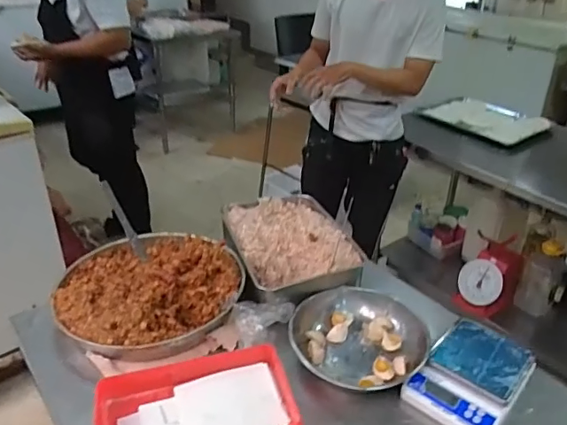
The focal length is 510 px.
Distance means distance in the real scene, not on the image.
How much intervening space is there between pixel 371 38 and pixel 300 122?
1252 mm

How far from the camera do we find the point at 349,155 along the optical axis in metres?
1.883

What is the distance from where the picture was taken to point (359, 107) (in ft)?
5.944

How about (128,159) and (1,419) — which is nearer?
(1,419)

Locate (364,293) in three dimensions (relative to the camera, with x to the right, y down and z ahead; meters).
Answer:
(0.159, 0.158, 0.978)

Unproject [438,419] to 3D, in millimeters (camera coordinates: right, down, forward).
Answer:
(245, 325, 782)

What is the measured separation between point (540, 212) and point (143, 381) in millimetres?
1933

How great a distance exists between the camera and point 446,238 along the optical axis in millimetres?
2354

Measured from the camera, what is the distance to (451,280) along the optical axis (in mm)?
2330

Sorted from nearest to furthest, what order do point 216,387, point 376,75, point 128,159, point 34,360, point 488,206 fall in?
point 216,387 → point 34,360 → point 376,75 → point 488,206 → point 128,159

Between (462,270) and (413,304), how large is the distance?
47.57 inches

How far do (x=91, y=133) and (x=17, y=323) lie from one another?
5.398 ft

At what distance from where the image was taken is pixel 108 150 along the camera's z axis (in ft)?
8.199

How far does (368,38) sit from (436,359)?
3.807ft

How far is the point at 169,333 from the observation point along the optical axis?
90.3 cm

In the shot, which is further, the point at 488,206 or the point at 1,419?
the point at 488,206

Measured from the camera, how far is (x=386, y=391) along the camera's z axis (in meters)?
0.844

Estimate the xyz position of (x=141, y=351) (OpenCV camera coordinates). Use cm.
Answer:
(-24.6, 24.2, 89.4)

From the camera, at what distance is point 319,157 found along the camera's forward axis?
1910 millimetres

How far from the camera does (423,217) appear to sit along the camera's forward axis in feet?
7.969

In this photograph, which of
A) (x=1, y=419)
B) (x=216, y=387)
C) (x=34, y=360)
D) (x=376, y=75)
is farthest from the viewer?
(x=1, y=419)

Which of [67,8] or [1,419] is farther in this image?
[67,8]

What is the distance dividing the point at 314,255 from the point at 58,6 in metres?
1.803
